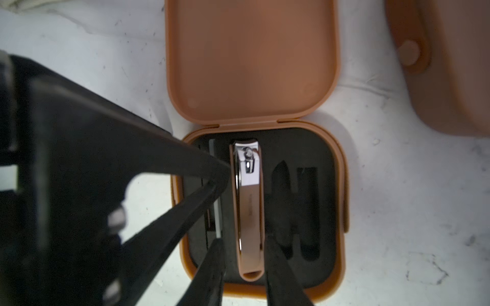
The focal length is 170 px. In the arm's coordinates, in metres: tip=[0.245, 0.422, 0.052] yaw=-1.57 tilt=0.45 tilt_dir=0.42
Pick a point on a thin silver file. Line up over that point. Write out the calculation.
Thin silver file: at (218, 211)
Spot straight below the gripper: (246, 237)
Error right in the image ≈ -0.020 m
Error up in the image ≈ 0.012 m
Image right, in the arm's axes = (cos(yaw), sin(yaw)) = (cos(-1.57), sin(-1.57)) = (0.001, -1.000)
Image up, in the arm's axes = (-sin(yaw), cos(yaw)) = (1.000, 0.001)
Move = error right × image right + error up × image up = -0.020 × (0.001, -1.000) + 0.012 × (1.000, 0.001) = (0.012, 0.020) m
Goal = tip + move = (0.245, 0.422) + (0.012, 0.020) = (0.257, 0.442) m
Length of the move = √(0.012² + 0.020²) = 0.023 m
Already lined up (within 0.02 m)? 0.023 ≥ 0.02, so no
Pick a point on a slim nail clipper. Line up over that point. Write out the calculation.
Slim nail clipper: at (248, 201)
Spot straight below the gripper: (246, 237)
Error right in the image ≈ 0.001 m
Error up in the image ≈ 0.021 m
Image right, in the arm's axes = (cos(yaw), sin(yaw)) = (cos(-1.57), sin(-1.57)) = (0.001, -1.000)
Image up, in the arm's axes = (-sin(yaw), cos(yaw)) = (1.000, 0.001)
Move = error right × image right + error up × image up = 0.001 × (0.001, -1.000) + 0.021 × (1.000, 0.001) = (0.021, -0.001) m
Goal = tip + move = (0.245, 0.422) + (0.021, -0.001) = (0.266, 0.421) m
Length of the move = √(0.021² + (-0.001)²) = 0.021 m
Already lined up (within 0.02 m)? 0.021 ≥ 0.02, so no
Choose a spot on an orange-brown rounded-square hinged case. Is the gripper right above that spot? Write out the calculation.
Orange-brown rounded-square hinged case: at (341, 201)
Spot straight below the gripper: (246, 237)
Error right in the image ≈ 0.055 m
Error up in the image ≈ 0.022 m
Image right, in the arm's axes = (cos(yaw), sin(yaw)) = (cos(-1.57), sin(-1.57)) = (0.001, -1.000)
Image up, in the arm's axes = (-sin(yaw), cos(yaw)) = (1.000, 0.001)
Move = error right × image right + error up × image up = 0.055 × (0.001, -1.000) + 0.022 × (1.000, 0.001) = (0.022, -0.055) m
Goal = tip + move = (0.245, 0.422) + (0.022, -0.055) = (0.267, 0.367) m
Length of the move = √(0.022² + (-0.055)²) = 0.059 m
Lined up (within 0.02 m)? 0.059 ≥ 0.02, so no
